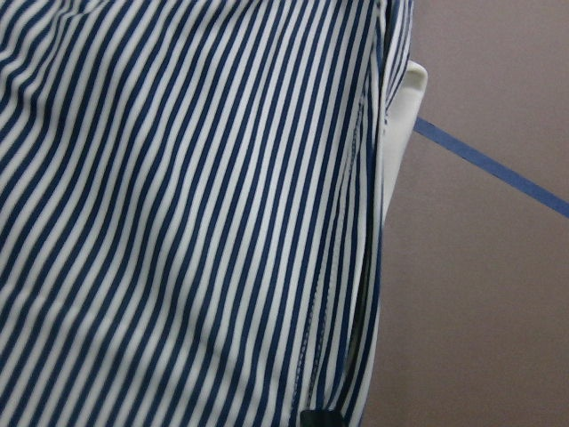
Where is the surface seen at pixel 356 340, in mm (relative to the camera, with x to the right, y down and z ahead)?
(30, 53, 171)

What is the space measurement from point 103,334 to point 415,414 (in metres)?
0.146

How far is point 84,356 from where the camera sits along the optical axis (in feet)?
0.516

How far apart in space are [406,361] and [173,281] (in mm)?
118

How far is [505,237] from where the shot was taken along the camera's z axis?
0.781 feet

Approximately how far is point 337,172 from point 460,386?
12.5 centimetres

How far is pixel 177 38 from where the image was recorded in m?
0.192

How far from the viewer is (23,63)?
0.587 feet

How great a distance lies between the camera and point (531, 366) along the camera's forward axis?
22.2 centimetres

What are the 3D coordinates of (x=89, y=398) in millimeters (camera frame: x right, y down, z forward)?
(-74, 70, 155)

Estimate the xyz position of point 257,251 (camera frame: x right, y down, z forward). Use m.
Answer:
(-0.013, 0.017, 0.183)

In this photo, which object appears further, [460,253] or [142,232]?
[460,253]

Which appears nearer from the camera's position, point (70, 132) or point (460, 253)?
point (70, 132)

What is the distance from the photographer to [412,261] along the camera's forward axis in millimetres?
215

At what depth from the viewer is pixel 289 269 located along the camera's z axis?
0.606 feet

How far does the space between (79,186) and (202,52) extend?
8.3 centimetres

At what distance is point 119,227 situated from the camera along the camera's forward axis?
173 mm

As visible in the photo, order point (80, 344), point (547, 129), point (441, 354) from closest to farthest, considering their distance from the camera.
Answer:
point (80, 344) < point (441, 354) < point (547, 129)

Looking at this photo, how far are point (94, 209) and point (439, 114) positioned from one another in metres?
0.194

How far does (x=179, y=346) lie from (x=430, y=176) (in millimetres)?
159

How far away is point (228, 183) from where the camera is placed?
0.612ft

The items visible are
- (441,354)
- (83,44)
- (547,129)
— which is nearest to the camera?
(83,44)

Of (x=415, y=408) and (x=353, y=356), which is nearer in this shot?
(x=353, y=356)
